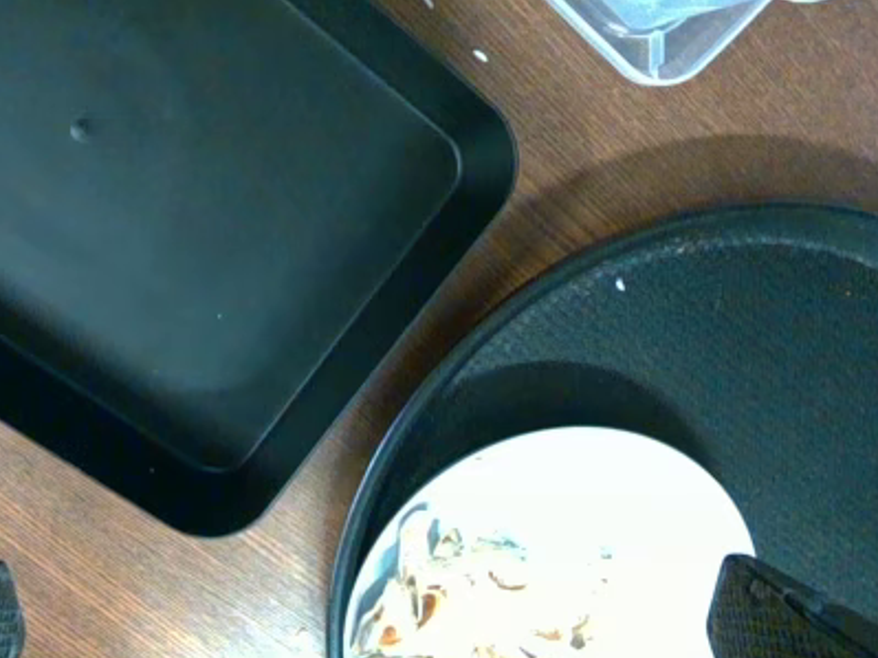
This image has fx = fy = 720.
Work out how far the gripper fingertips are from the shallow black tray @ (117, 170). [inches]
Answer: 8.7
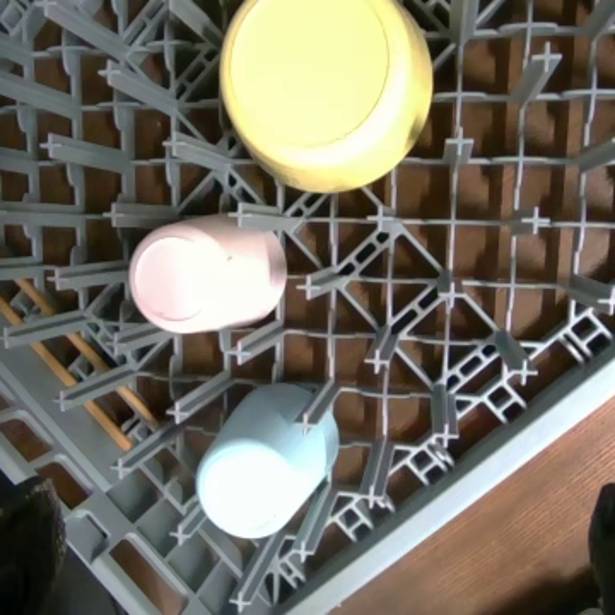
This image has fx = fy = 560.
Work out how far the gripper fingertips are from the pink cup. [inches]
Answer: 8.2
